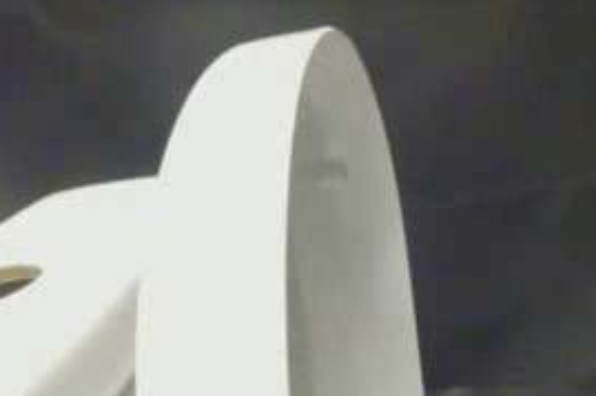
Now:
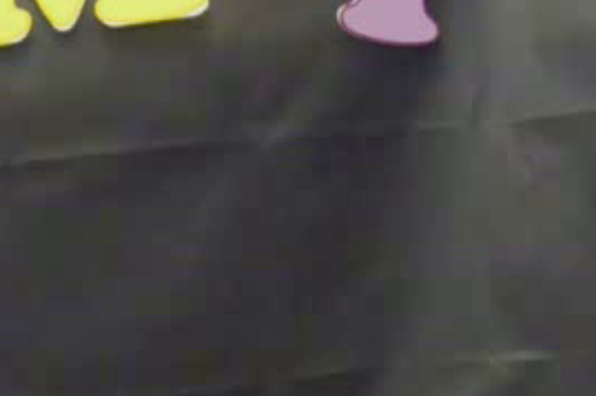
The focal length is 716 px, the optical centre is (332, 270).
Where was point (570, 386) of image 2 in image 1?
out of view
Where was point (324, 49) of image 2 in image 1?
out of view
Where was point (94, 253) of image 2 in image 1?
[374, 41]
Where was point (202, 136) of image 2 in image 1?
out of view
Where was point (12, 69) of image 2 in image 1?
out of view
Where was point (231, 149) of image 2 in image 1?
out of view
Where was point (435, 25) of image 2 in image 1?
out of view
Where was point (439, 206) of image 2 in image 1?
out of view
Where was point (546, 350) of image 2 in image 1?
out of view
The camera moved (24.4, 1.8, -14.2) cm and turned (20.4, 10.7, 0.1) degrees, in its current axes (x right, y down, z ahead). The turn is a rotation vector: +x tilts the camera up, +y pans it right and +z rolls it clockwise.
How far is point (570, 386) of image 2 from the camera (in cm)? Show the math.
Match in image 1: out of view, so can't triangulate
Depth by eye ≈ 106.6 cm
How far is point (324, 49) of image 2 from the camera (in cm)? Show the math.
Match in image 1: out of view, so can't triangulate
Depth by eye ≈ 100.5 cm
